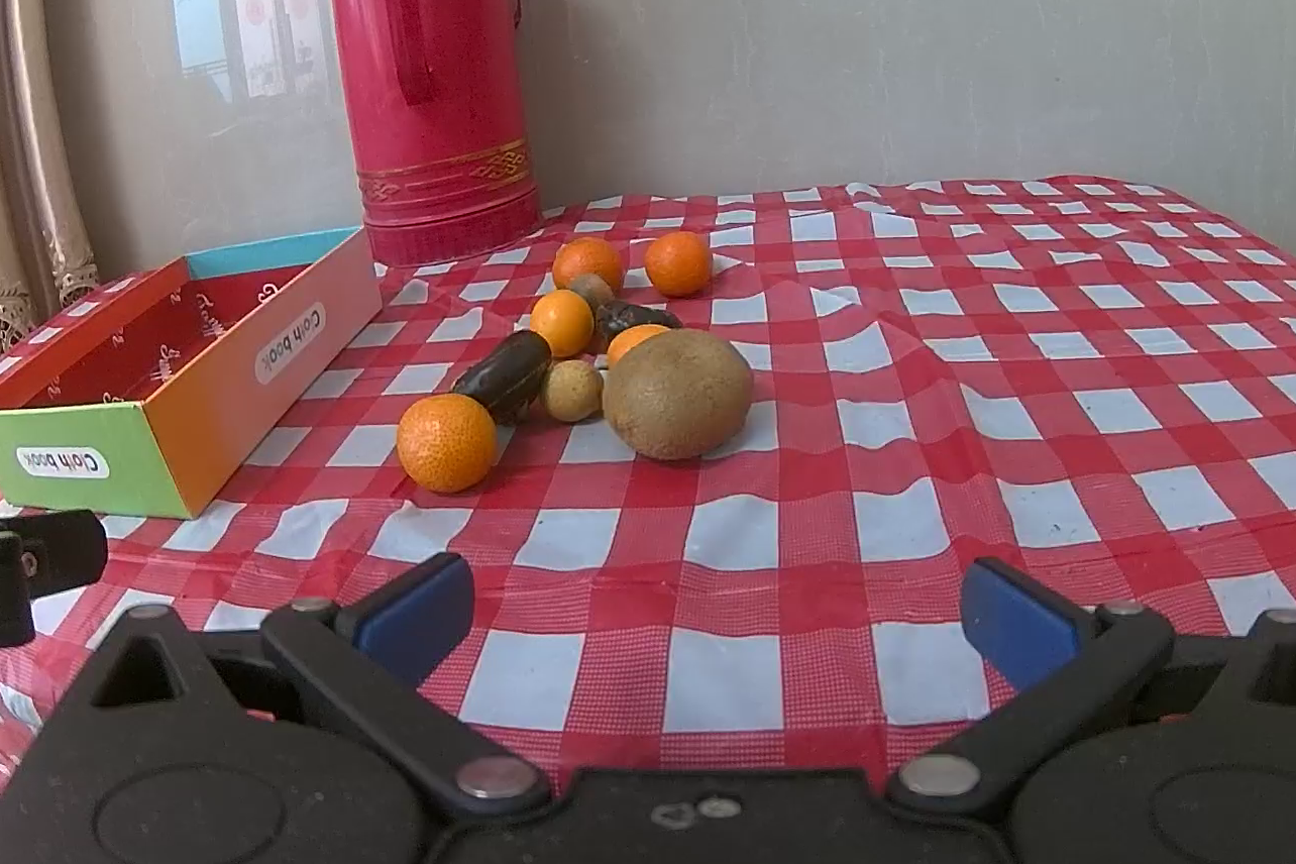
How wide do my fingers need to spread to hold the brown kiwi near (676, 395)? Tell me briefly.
Measured across, the brown kiwi near (676, 395) comes to 5.7 cm.
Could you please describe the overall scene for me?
A table with a red and white checked cloth holds a group of orange citrus fruits, brown round produce and dark, elongated items. A colourful container sits on the left, and a tall pinkish-red vessel stands near the pale wall at the back. Black gripper parts with blue pads are visible in the foreground.
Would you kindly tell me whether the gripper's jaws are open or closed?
The gripper's jaws are open, with a wide gap between them.
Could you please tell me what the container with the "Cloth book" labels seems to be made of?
It seems to be made of cardboard.
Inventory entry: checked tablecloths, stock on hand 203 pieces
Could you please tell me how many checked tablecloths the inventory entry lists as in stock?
The entry lists 203 pieces in stock.
